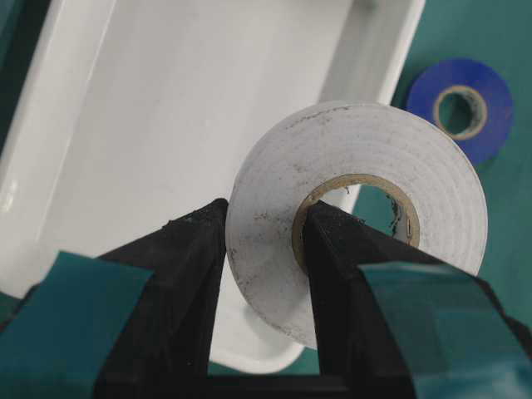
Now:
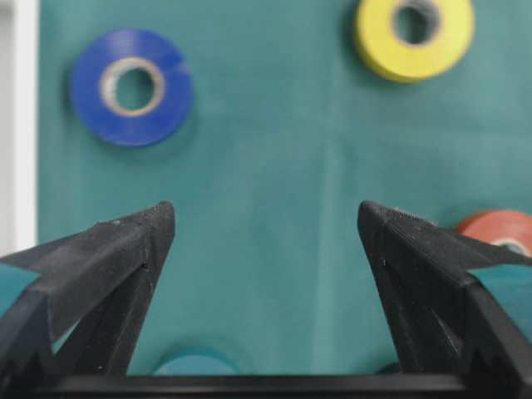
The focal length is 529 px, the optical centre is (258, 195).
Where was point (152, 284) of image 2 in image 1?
on the gripper
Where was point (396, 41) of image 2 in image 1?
out of view
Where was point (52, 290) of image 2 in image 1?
on the gripper
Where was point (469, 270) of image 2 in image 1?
on the gripper
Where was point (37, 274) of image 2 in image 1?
on the gripper
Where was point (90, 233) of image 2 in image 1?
on the gripper
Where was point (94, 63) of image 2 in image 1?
[435, 80]
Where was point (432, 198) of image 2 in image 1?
out of view
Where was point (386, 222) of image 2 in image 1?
on the gripper
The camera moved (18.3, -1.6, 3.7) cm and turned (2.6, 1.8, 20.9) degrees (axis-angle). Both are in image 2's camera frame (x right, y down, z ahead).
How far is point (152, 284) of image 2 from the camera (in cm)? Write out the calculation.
Same point in image 1: it moves with the camera, so can't triangulate
Depth by eye ~ 15.0 cm
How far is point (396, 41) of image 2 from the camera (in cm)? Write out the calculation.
Same point in image 1: out of view, so can't triangulate
Depth by eye ~ 34.9 cm
